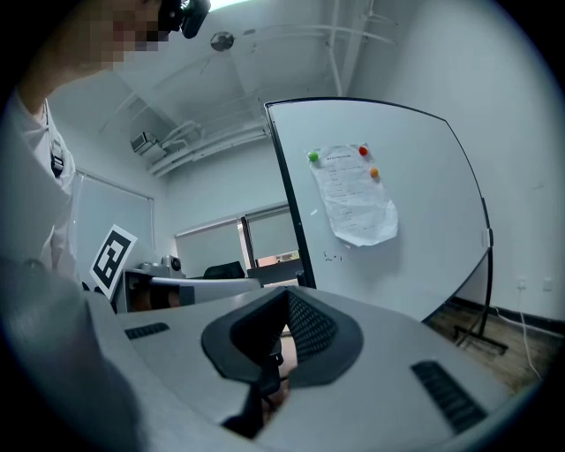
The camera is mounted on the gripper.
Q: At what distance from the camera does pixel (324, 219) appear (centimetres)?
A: 32.4 cm
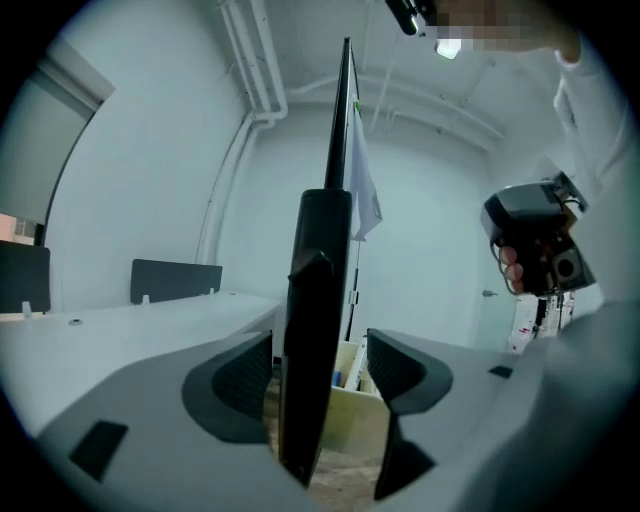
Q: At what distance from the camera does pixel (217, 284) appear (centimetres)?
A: 118.0 cm
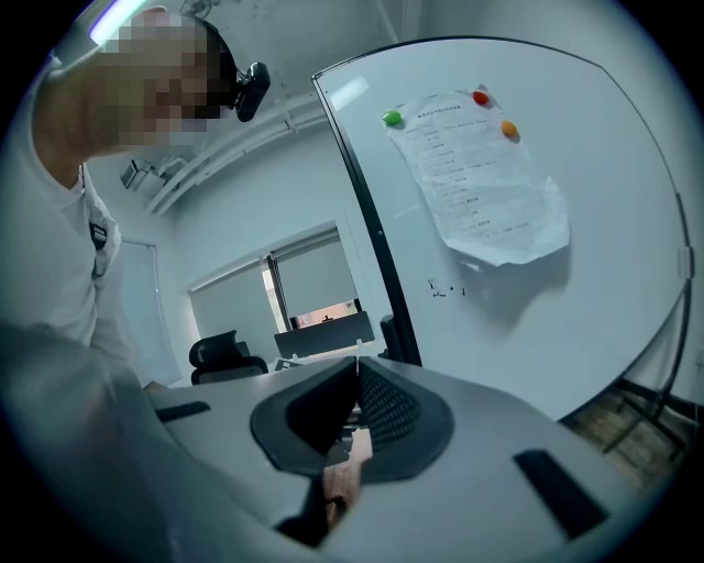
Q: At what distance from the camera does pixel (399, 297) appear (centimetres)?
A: 21.4 cm
